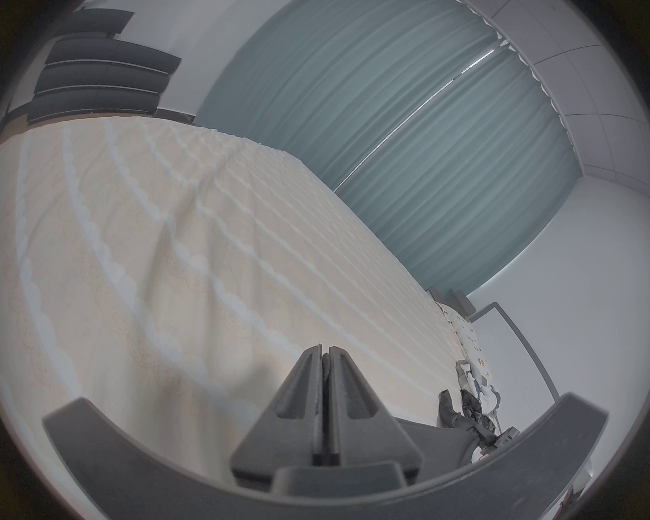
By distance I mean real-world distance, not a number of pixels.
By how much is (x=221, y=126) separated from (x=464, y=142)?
2.226 meters

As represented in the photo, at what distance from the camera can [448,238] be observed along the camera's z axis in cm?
140.6

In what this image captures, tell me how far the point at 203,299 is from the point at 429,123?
1.734 meters

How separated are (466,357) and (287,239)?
1202mm

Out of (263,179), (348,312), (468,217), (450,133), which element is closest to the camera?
(348,312)

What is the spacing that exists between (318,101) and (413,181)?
1.030m

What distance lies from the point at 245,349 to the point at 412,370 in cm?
36.1

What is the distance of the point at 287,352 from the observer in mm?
170

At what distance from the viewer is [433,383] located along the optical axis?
35.0 centimetres

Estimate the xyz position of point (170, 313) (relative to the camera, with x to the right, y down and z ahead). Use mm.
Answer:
(-125, 43, 110)

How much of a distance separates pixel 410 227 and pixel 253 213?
4.770ft

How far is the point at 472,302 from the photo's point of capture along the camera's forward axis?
1.446 m

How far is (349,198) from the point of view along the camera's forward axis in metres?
1.421

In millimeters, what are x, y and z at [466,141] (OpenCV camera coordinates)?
(1172, -988, 1019)

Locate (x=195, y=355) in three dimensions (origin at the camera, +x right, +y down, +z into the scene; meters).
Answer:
(-0.097, 0.071, 0.104)

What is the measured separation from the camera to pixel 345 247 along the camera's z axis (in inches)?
20.58

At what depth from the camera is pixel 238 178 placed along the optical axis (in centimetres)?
33.3

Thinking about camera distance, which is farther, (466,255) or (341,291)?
(466,255)

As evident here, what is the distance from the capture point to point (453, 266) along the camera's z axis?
150.9 cm

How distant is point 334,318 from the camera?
0.266m

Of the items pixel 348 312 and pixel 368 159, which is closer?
pixel 348 312

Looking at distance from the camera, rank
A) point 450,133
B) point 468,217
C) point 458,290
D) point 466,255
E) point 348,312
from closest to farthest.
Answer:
point 348,312
point 450,133
point 468,217
point 466,255
point 458,290

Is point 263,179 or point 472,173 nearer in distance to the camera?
point 263,179
